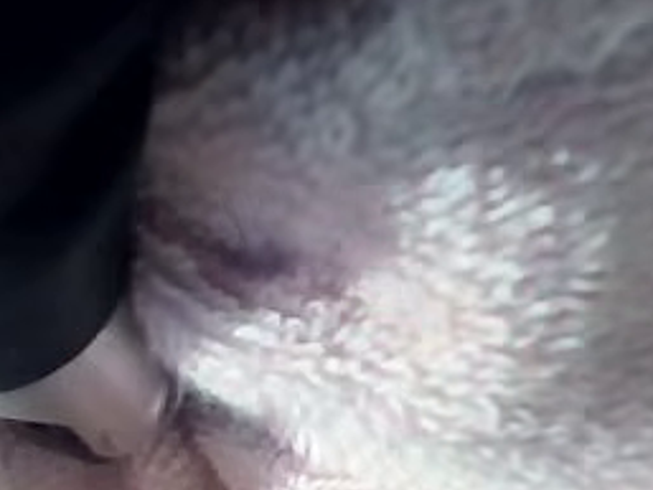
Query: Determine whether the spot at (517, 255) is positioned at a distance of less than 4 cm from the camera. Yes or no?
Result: no
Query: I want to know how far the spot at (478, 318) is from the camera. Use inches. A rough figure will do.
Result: Roughly 3 in.
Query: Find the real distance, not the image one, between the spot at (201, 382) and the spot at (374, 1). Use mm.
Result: Looks like 42 mm.
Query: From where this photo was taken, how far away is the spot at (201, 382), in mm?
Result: About 76 mm from the camera.
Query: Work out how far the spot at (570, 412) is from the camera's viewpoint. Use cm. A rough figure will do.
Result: I'd estimate 8 cm.
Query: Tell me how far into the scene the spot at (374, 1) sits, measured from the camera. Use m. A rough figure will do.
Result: I'd estimate 0.08 m.
